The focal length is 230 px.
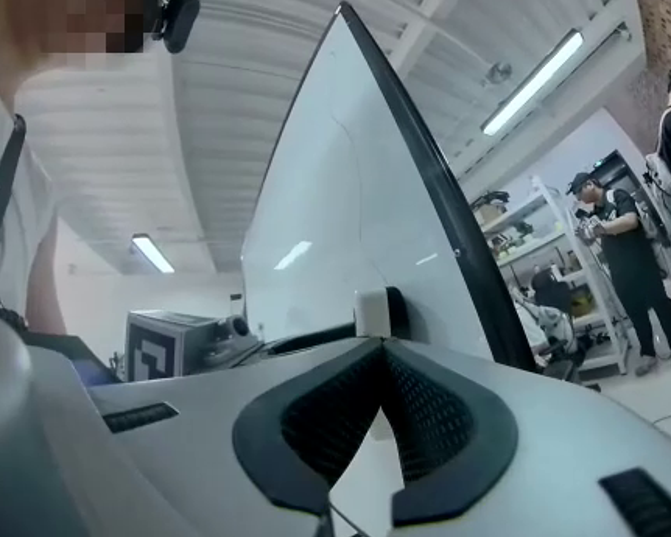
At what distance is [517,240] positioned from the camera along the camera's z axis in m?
2.293

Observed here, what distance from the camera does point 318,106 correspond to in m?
0.396

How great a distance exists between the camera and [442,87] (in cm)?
168.9

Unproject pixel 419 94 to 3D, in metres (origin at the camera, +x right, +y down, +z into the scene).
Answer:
(0.772, -1.674, 1.758)

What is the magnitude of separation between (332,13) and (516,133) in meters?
2.911

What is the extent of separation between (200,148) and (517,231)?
369.0 cm

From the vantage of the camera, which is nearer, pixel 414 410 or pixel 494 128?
pixel 414 410

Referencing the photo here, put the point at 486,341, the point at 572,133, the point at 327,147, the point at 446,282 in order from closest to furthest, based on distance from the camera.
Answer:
the point at 486,341, the point at 446,282, the point at 327,147, the point at 572,133

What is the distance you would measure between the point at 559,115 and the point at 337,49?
11.309ft

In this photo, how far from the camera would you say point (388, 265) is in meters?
0.247

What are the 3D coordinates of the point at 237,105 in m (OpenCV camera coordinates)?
(-0.891, -1.312, 1.650)

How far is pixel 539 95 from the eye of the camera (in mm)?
1693

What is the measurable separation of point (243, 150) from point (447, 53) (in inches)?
85.73

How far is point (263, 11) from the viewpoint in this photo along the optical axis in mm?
968

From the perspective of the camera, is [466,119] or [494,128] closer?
[494,128]

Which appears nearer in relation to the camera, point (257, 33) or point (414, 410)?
point (414, 410)

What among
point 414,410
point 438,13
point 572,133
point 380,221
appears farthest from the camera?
point 572,133

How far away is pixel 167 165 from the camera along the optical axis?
6.978 ft

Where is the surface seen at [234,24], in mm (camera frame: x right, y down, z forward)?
(-779, -1536, 1015)

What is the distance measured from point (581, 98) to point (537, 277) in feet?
7.763

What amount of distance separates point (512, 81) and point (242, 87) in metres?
2.791

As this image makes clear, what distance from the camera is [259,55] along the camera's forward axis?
1.269 m

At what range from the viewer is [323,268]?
0.404m
